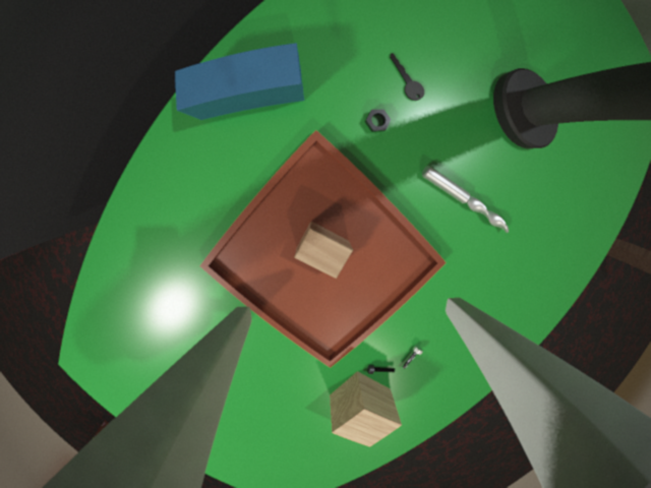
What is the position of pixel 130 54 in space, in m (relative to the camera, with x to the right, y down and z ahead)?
(-0.379, -0.369, 0.347)

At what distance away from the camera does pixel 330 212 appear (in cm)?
24.6

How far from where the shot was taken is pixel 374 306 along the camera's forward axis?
27.2cm

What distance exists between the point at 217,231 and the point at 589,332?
103.35 inches

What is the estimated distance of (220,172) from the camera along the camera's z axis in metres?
0.235

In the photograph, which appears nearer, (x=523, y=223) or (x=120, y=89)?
(x=523, y=223)

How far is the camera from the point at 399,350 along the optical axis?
292 millimetres

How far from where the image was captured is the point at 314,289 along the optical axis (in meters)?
0.265

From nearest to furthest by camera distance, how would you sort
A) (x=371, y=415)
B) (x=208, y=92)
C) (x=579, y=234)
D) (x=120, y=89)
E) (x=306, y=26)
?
(x=208, y=92), (x=306, y=26), (x=371, y=415), (x=579, y=234), (x=120, y=89)

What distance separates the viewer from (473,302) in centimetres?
28.0

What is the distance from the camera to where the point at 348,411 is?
256 mm

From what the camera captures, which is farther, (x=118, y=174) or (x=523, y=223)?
(x=118, y=174)

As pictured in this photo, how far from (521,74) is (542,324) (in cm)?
32.9

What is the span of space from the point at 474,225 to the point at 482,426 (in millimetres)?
2230

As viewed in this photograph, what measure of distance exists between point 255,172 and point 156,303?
0.190 m

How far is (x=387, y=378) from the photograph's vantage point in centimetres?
30.3

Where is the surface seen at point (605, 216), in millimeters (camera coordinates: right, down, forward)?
(423, -42, 258)
